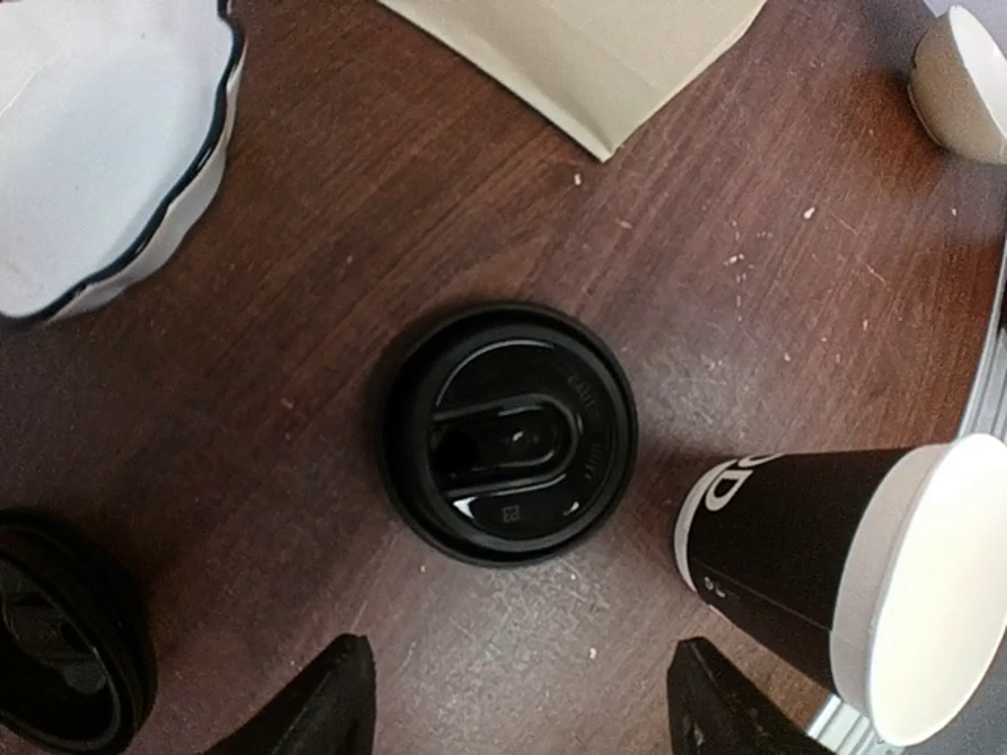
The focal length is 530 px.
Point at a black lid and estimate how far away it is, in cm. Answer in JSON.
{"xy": [509, 452], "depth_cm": 16.6}
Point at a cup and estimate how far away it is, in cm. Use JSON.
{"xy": [858, 562], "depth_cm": 10.0}
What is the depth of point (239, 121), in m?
0.158
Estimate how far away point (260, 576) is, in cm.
15.6
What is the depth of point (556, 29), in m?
0.141
